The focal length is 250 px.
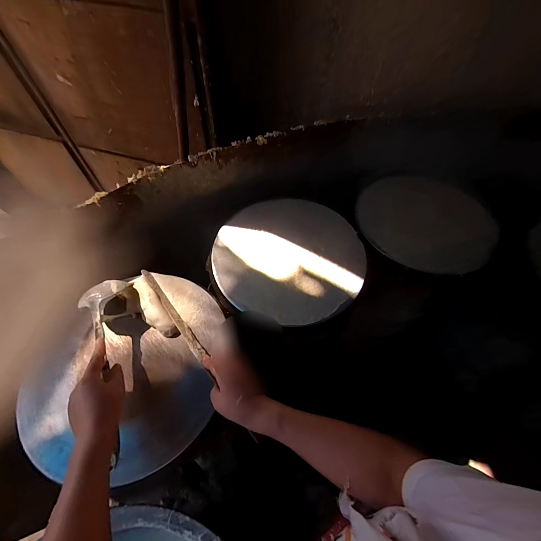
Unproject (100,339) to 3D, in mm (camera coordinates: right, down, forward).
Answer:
(-295, 120, 432)

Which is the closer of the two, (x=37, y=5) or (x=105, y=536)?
(x=105, y=536)

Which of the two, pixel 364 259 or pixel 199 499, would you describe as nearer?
pixel 364 259

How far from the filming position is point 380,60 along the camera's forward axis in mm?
871

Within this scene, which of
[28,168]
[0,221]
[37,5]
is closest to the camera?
[37,5]

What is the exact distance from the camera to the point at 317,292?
1.865 feet

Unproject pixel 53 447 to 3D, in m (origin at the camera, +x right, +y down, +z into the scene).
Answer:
(-0.359, 0.292, 0.410)

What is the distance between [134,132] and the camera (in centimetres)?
100.9

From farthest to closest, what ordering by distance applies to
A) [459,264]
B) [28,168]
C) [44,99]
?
[28,168]
[44,99]
[459,264]

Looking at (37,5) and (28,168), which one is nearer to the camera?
(37,5)

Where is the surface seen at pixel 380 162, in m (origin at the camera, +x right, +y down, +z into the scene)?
(0.374, -0.368, 0.843)

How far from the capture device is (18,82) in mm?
977

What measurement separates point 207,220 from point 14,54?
942 millimetres

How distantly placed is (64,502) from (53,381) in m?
0.27

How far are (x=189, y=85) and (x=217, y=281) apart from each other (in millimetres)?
646

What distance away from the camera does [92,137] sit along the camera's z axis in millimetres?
1100

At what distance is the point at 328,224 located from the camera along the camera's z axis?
2.182 ft

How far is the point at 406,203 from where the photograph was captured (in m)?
0.64

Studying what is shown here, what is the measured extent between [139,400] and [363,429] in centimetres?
37.3

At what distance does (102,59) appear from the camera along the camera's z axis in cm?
79.8

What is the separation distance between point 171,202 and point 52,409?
0.50 metres

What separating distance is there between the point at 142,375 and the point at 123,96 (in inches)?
37.87

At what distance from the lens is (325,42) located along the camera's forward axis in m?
0.85
